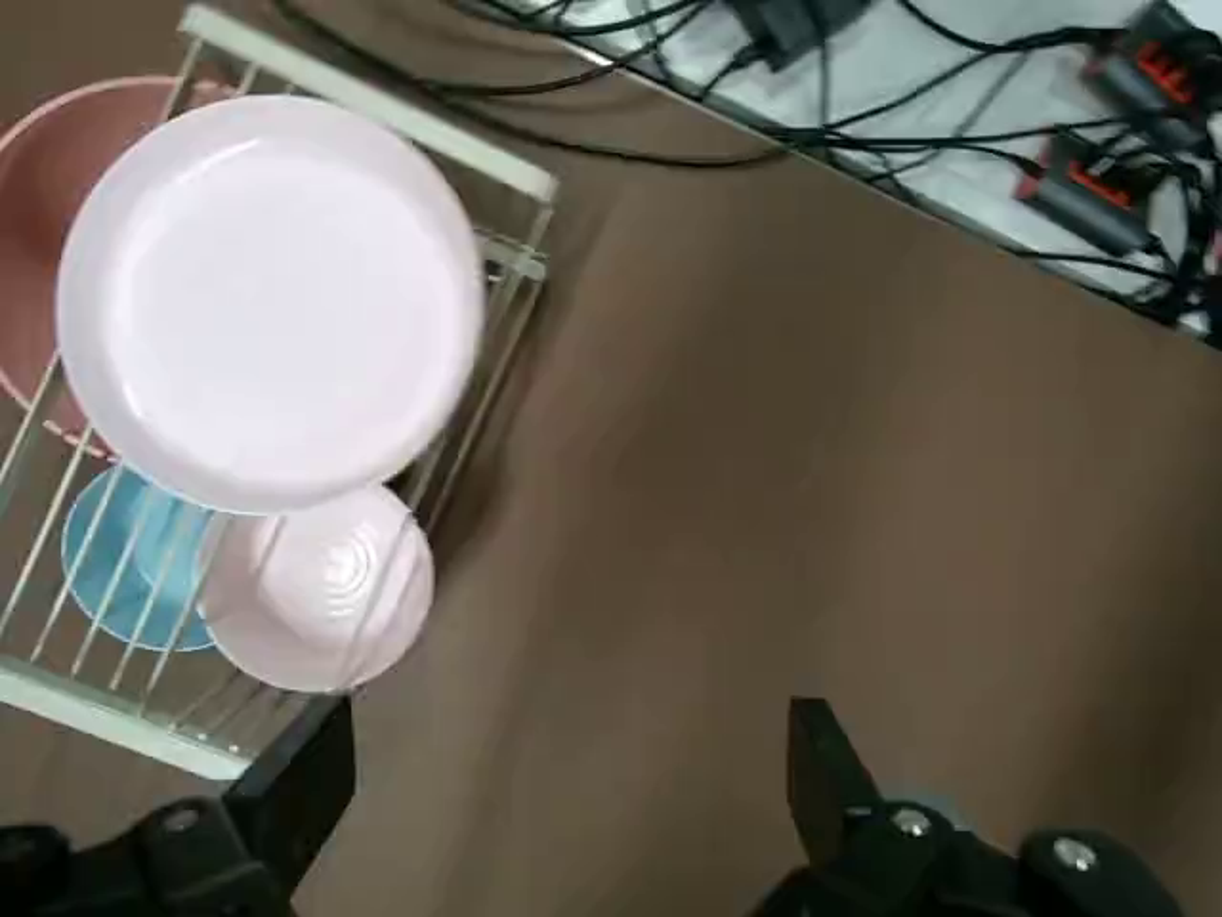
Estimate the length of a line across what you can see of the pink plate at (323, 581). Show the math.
Physical span ≈ 12.1 cm
Edge pixels: (202, 617), (433, 576)
Span in the image = √((433 − 202)² + (617 − 576)²) = 235 px
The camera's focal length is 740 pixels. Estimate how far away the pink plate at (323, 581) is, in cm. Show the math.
Depth = focal length × physical span ÷ span in the image = 740 × 12.1 ÷ 235 = 38.1 cm
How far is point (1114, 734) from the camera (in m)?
0.57
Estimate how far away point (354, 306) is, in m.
0.34
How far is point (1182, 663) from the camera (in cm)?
57.8
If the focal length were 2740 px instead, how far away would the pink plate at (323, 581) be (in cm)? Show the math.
Depth = focal length × physical span ÷ span in the image = 2740 × 12.1 ÷ 235 = 141.1 cm
